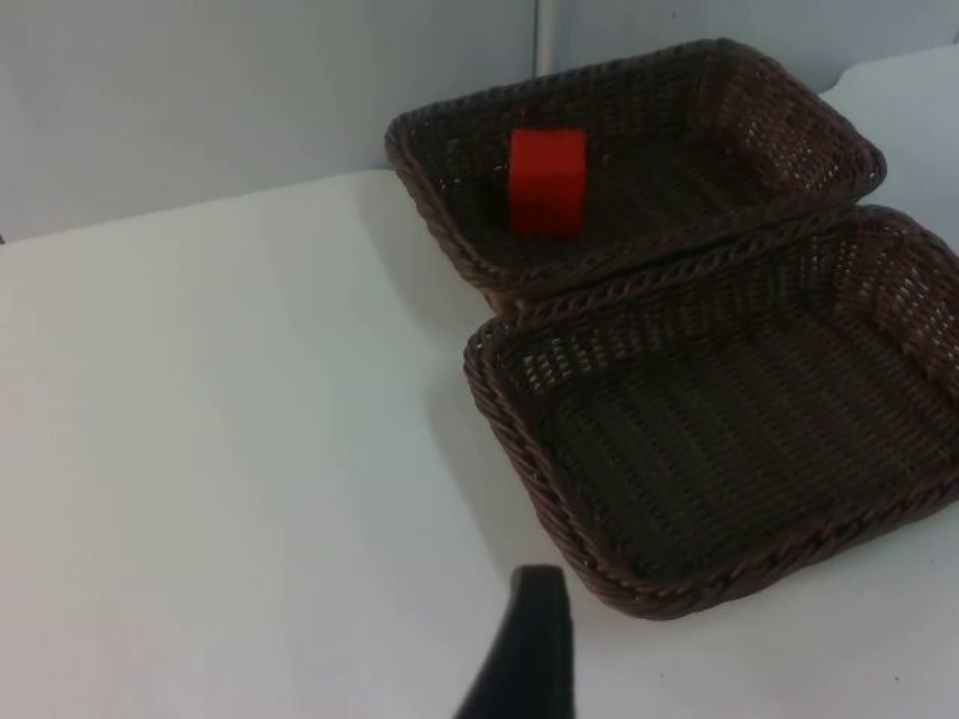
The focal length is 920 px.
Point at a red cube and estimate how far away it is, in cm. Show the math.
Pixel: (546, 180)
Opposite edges: (546, 129), (546, 235)
Size in the image = 235 - 129 = 106 px
Physical size ≈ 6.9 cm
Depth = focal length × physical size / size in the image = 920 × 6.9 / 106 = 59.9 cm
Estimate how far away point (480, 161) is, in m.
0.65
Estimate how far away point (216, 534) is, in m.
0.49
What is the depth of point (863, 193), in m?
0.58
